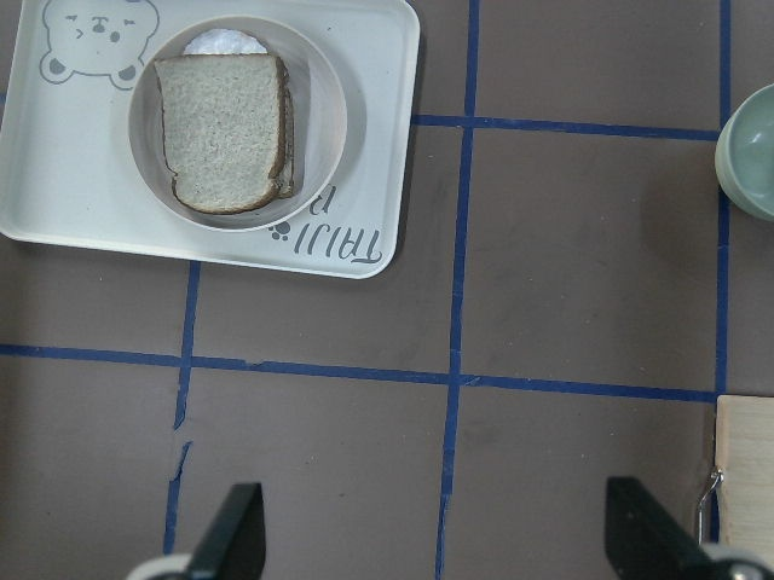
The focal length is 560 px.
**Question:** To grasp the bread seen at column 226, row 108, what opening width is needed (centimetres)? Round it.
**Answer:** 11

